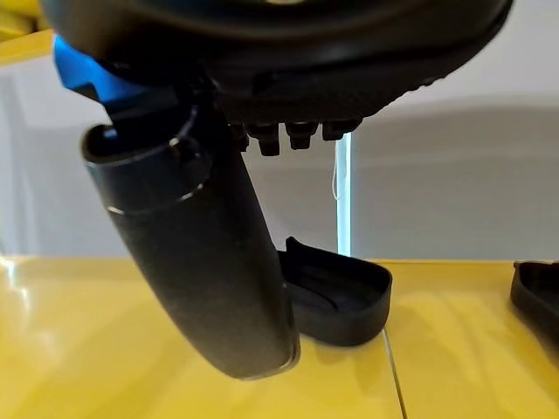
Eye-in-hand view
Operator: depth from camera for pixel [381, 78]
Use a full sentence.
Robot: The z-distance from the camera to pixel [381, 78] is 5.2 cm.
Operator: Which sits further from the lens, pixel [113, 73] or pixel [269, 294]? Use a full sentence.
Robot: Ranking pixel [269, 294] and pixel [113, 73] by depth, the farther comes out as pixel [269, 294].
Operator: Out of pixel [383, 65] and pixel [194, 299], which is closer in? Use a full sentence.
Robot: The nearer to the camera, of pixel [383, 65] and pixel [194, 299], is pixel [383, 65].
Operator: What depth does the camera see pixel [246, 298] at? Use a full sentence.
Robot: From the lens, pixel [246, 298] is about 7.8 cm away.
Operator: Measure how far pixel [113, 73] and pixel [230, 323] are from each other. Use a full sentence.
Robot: The distance from pixel [113, 73] to pixel [230, 323] is 7.0 cm.
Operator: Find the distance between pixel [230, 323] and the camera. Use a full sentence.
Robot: In camera coordinates, pixel [230, 323] has a depth of 8.1 cm.
